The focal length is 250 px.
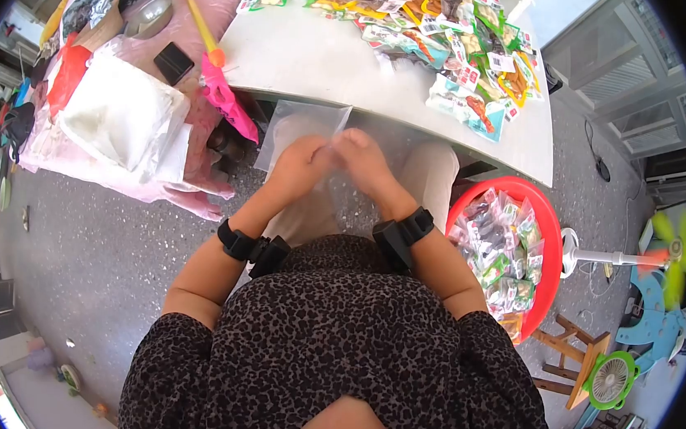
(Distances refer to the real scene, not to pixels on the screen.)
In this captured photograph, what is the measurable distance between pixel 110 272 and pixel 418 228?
137.0cm

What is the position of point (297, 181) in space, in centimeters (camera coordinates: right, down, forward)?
(-5.7, -4.2, 31.3)

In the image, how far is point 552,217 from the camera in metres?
0.734

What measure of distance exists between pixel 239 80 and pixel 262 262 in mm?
347

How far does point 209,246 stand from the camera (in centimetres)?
30.3

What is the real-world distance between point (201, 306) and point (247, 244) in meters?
0.104

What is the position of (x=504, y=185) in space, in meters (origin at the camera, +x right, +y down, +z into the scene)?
(0.589, -0.107, 0.774)

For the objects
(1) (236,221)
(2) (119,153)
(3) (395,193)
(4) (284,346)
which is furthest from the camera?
(2) (119,153)

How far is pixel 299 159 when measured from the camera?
0.313 meters

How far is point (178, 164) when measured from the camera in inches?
17.86

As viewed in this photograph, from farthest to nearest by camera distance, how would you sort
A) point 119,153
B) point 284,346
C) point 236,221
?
point 119,153
point 236,221
point 284,346

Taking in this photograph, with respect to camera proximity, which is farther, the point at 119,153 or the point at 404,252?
the point at 119,153

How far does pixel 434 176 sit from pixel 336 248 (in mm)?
227

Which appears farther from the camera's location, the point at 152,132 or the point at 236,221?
the point at 152,132

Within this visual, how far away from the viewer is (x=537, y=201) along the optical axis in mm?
762

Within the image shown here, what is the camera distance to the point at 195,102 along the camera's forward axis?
0.481 m

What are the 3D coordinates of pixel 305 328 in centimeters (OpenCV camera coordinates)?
(-3.3, 10.1, 20.4)

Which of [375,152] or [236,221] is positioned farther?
[375,152]

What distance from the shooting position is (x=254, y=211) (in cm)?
30.5

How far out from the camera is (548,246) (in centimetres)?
75.6

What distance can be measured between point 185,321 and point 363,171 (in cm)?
28.4

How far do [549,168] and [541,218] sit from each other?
46.4 centimetres

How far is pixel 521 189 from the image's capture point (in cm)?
78.2
